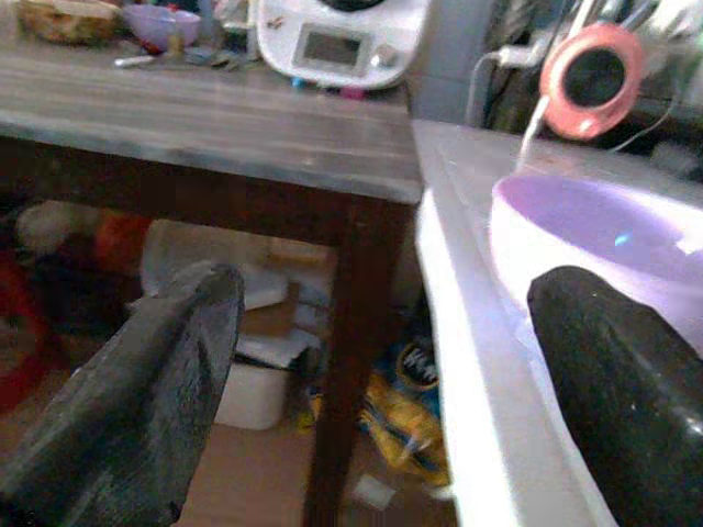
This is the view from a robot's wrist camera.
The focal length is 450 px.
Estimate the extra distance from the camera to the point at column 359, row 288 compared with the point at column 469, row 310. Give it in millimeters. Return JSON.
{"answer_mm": 249}
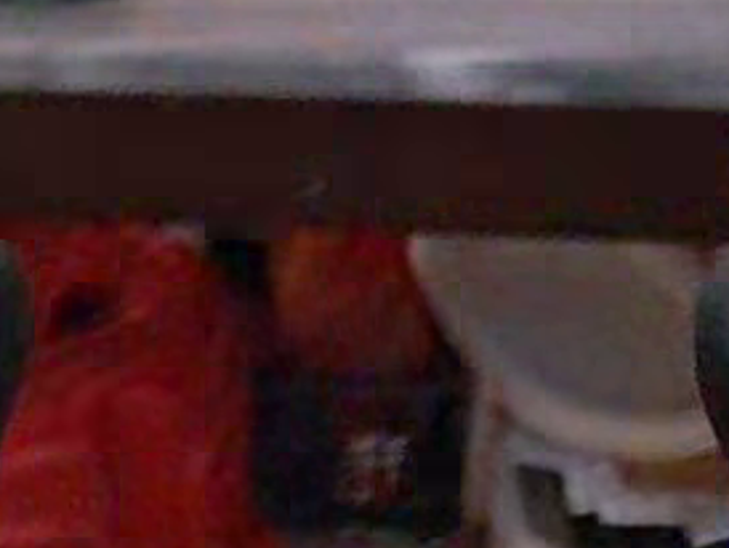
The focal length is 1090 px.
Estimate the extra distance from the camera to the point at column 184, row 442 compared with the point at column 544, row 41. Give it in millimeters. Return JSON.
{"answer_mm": 187}
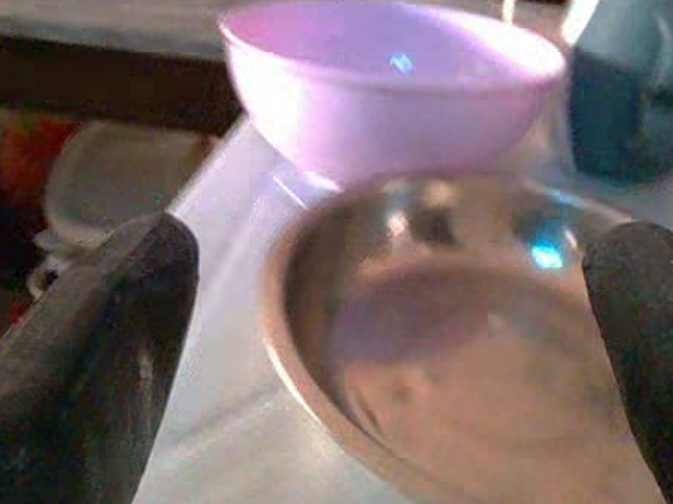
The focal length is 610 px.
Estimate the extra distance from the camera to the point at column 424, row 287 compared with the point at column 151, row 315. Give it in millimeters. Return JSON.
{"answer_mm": 131}
